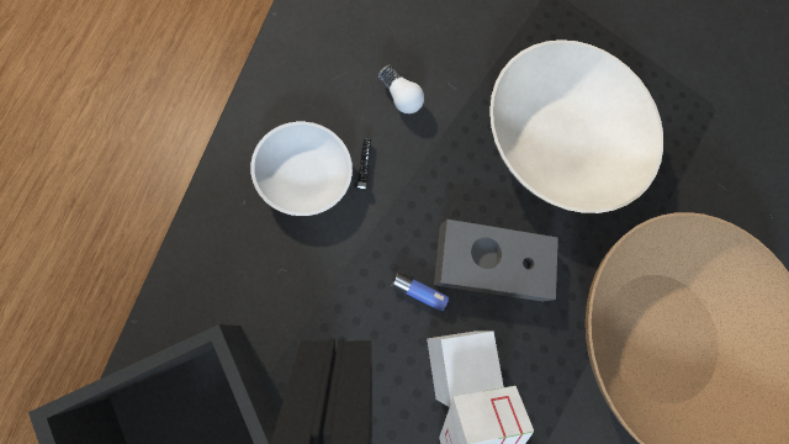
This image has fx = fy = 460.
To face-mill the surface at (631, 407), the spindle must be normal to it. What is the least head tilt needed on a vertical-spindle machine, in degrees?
41
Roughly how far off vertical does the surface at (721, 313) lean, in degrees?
53
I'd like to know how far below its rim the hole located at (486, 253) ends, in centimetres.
1.1
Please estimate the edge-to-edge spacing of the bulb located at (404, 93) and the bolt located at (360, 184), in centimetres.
4.1
